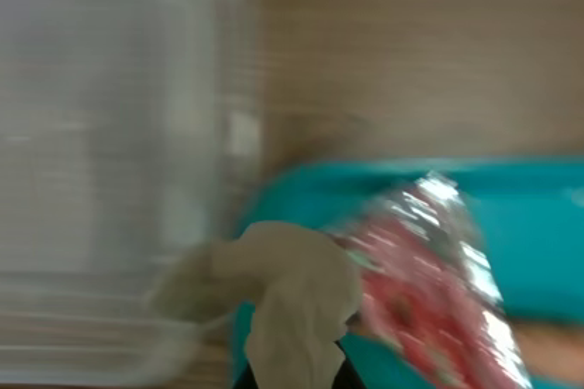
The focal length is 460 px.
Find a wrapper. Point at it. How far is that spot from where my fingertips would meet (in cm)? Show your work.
Where the fingertips would meet: at (297, 346), depth ≈ 9.5 cm
Wrapper: at (430, 310), depth ≈ 20.0 cm
Forward = object depth - fingertip depth = 20.0 - 9.5 = 10.5 cm
Right of the fingertips ≈ 5.7 cm
Down from the fingertips ≈ 2.1 cm
Distance = √(forward² + right² + down²) = √(10.5² + 5.7² + 2.1²) = 12.1 cm
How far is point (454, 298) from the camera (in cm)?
19.6
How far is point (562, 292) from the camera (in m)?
0.226
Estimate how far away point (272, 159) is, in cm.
24.0
